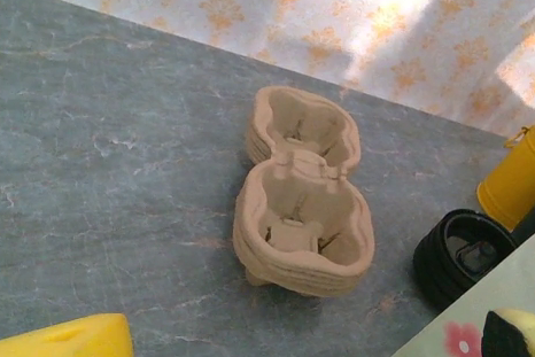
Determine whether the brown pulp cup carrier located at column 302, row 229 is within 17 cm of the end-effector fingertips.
No
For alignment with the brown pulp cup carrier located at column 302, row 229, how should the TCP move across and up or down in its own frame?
0.2 cm left, 14.2 cm down
